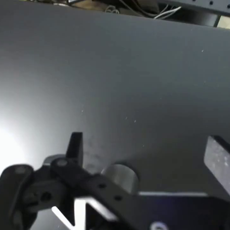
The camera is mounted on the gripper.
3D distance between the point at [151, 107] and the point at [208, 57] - 14.3 centimeters.
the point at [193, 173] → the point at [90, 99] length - 27.9 centimeters.
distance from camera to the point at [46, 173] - 11.2 centimeters.
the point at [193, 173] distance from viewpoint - 52.5 centimeters.
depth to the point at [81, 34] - 48.9 centimeters.
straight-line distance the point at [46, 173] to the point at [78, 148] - 2.6 centimeters.
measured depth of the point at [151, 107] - 50.3 centimeters.
